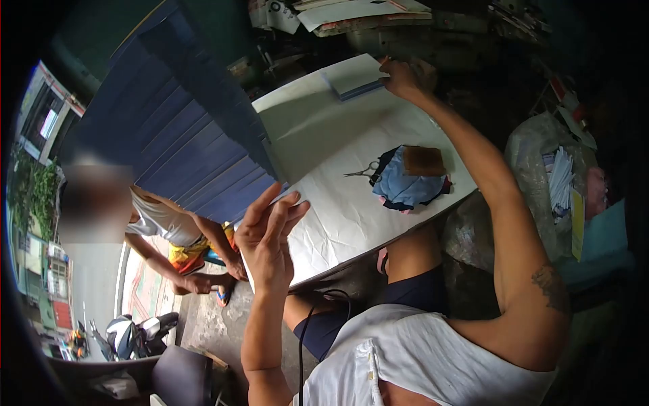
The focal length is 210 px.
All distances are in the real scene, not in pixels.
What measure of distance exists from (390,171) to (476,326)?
1.143 feet

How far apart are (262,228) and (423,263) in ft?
1.28

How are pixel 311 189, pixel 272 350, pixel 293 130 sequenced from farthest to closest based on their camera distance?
pixel 293 130 > pixel 311 189 > pixel 272 350

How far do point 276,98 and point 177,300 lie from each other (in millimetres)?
2451

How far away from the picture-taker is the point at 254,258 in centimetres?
24.1

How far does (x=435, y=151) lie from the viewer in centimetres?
40.3

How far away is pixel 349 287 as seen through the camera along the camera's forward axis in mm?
1078

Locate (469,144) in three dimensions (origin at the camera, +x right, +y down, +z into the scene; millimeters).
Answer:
(253, -101, 282)

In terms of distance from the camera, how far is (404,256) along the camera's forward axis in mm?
472

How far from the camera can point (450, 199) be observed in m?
0.39

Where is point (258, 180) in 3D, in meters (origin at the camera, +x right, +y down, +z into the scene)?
(-0.129, -0.044, 0.389)

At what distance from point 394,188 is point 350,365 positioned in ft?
1.13

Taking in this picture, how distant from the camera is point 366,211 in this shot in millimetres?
425

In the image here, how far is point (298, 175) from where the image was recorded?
0.48 metres

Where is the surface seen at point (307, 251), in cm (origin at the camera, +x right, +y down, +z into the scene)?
(-3.4, 10.2, 42.6)

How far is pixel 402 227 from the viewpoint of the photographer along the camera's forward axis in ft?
1.30

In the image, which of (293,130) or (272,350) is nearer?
(272,350)

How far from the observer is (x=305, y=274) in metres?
0.41

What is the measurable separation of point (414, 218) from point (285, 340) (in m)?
1.05

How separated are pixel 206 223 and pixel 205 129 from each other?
0.52 m

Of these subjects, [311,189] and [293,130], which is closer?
[311,189]

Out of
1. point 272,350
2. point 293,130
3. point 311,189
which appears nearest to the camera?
point 272,350
